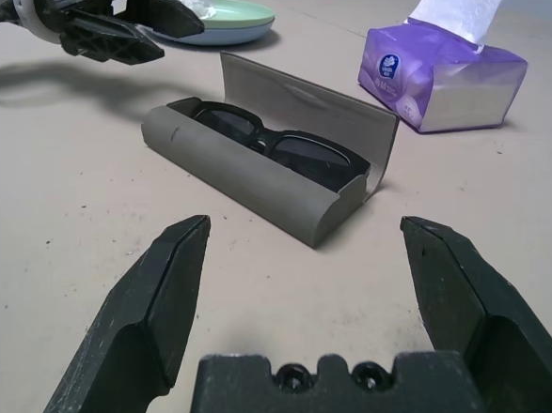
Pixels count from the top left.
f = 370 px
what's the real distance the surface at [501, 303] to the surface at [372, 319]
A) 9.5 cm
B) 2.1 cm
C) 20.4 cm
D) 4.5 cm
A

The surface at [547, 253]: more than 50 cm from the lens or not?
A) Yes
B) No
B

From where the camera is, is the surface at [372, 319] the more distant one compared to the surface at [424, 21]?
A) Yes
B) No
B

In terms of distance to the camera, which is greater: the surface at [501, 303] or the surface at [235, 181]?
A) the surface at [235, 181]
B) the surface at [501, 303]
A

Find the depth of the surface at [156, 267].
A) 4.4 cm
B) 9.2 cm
B

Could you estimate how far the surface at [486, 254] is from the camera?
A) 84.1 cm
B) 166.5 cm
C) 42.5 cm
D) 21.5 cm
D

